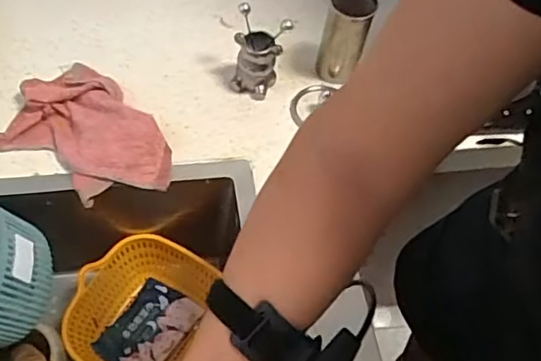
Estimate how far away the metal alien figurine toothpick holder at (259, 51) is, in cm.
73.7
